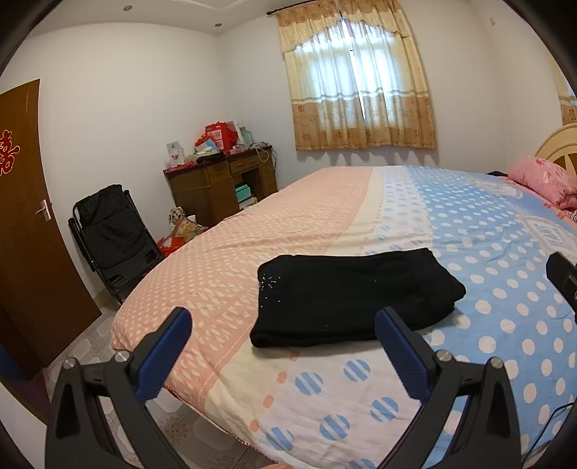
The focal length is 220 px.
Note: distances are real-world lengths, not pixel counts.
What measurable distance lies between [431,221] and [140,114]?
2.27m

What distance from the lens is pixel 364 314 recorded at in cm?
24.0

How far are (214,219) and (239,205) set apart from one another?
393mm

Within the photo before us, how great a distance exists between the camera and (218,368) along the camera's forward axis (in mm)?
217

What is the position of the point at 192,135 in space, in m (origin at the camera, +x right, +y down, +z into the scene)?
(-0.957, -1.190, 2.015)

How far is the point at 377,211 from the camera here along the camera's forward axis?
59.2cm

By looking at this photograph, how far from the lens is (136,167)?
1559mm

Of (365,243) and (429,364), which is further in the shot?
(365,243)

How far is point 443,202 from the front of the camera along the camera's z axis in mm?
596

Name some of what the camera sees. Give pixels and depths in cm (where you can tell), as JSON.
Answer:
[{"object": "pink pillow", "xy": [544, 178]}, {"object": "dotted pink-and-blue bed", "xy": [486, 224]}, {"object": "brown wooden table", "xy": [216, 188], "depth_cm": 176.9}, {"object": "folded black cloth pants", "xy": [346, 295], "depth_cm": 27.2}]

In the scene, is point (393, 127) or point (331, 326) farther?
point (393, 127)

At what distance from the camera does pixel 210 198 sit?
1744 millimetres

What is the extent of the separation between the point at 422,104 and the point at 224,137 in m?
2.09

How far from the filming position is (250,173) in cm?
232.3

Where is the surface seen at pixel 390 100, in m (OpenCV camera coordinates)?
(1.058, -1.419, 1.607)

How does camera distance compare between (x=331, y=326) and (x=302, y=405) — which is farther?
(x=331, y=326)

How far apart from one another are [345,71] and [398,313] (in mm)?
2386

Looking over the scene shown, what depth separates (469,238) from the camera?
0.38 meters
